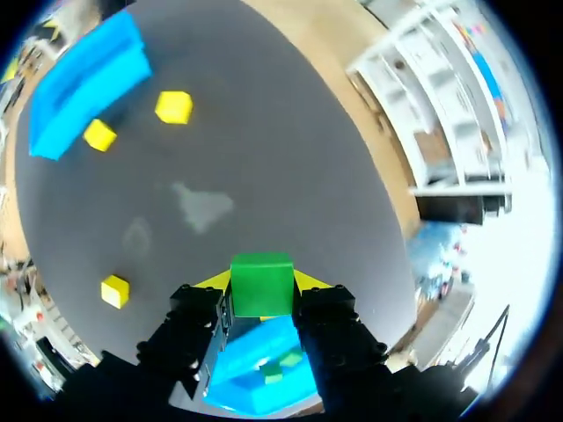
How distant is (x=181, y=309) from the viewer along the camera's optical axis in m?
0.06

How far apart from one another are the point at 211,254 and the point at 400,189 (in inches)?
56.90

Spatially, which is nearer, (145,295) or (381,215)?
(145,295)

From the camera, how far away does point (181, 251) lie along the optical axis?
0.20 metres

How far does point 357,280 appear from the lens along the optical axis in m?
0.25

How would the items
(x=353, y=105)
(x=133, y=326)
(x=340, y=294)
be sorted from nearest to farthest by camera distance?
(x=340, y=294)
(x=133, y=326)
(x=353, y=105)

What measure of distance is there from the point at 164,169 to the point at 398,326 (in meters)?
0.56

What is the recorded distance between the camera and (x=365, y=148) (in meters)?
0.25

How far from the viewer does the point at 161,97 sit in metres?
0.16

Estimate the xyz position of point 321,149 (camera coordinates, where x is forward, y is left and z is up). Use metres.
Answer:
(0.235, -0.068, 0.076)

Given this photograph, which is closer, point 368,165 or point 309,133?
point 309,133

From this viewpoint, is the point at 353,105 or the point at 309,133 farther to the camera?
the point at 353,105

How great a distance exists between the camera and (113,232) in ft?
0.58

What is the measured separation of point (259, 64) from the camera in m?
0.21

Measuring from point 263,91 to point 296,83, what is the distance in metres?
0.05

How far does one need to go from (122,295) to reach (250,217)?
21.1 cm

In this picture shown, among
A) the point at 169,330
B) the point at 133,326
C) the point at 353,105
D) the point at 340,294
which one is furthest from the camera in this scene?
the point at 353,105

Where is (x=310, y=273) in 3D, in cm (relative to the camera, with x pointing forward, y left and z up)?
(23.6, -5.3, -9.2)

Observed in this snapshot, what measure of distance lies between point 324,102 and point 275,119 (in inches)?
3.31

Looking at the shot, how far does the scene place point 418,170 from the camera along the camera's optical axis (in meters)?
1.04

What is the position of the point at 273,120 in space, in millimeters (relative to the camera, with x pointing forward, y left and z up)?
(221, -3, 110)

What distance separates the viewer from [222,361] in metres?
0.18

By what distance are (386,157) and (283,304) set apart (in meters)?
1.39
